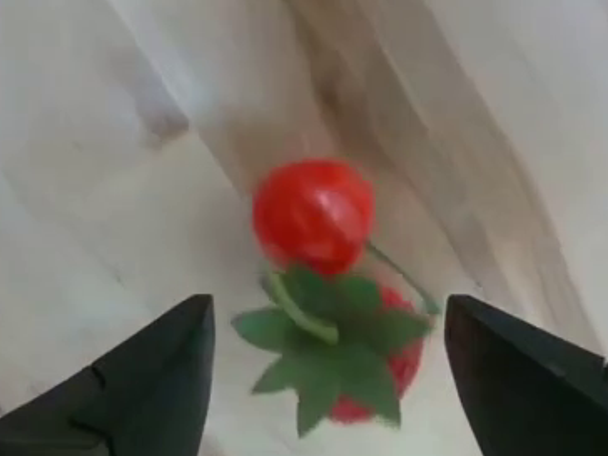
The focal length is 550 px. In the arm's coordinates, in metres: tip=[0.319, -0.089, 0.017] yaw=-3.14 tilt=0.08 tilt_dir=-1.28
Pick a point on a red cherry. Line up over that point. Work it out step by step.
Red cherry: at (313, 212)
Spot straight below the gripper: (343, 305)
Error right in the image ≈ -0.007 m
Error up in the image ≈ 0.020 m
Image right, in the arm's axes = (cos(yaw), sin(yaw)) = (cos(-3.14), sin(-3.14)) = (-1.000, -0.002)
Image up, in the arm's axes = (-sin(yaw), cos(yaw)) = (0.002, -1.000)
Move = error right × image right + error up × image up = -0.007 × (-1.000, -0.002) + 0.020 × (0.002, -1.000) = (0.007, -0.020) m
Goal = tip + move = (0.319, -0.089) + (0.007, -0.020) = (0.326, -0.109) m
Length of the move = √(0.007² + (-0.020)²) = 0.021 m
Lined up before the move (within 0.02 m)? 0.021 ≥ 0.02, so no
